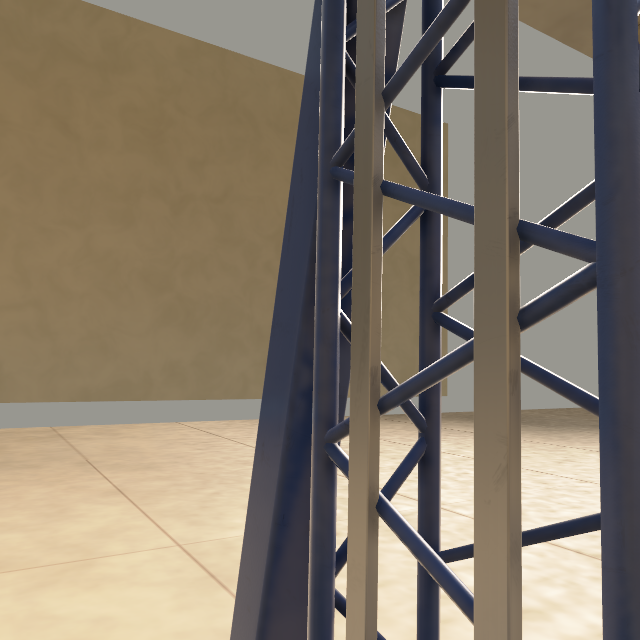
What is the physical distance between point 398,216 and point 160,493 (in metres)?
6.731

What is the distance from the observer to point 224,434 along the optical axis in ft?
10.862

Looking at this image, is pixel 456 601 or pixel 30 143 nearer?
pixel 456 601

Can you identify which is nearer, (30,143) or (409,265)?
(30,143)

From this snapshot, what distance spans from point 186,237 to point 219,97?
1.772 metres

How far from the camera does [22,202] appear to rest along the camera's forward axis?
214.89 inches

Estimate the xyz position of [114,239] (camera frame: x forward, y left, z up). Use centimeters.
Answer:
(589.8, 218.0, 85.4)

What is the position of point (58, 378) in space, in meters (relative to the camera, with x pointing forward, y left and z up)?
(5.538, 2.604, -0.583)

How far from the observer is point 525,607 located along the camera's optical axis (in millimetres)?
997

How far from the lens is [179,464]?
231.3 centimetres

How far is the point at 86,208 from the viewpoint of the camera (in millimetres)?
5768

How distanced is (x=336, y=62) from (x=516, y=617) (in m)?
0.192

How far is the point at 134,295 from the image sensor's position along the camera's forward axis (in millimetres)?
5974

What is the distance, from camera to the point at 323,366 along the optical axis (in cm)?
20.4

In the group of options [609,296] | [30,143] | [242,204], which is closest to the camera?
[609,296]

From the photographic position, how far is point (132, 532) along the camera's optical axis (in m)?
1.383

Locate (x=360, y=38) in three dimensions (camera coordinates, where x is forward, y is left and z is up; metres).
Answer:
(0.192, -0.014, 0.097)

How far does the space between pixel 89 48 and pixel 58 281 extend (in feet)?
8.219

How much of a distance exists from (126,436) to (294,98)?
213.29 inches

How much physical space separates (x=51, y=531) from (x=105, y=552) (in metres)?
0.236

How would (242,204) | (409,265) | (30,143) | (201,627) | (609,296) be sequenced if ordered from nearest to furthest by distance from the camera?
(609,296)
(201,627)
(30,143)
(242,204)
(409,265)

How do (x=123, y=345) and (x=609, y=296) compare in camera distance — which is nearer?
(x=609, y=296)

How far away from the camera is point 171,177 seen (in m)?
6.263
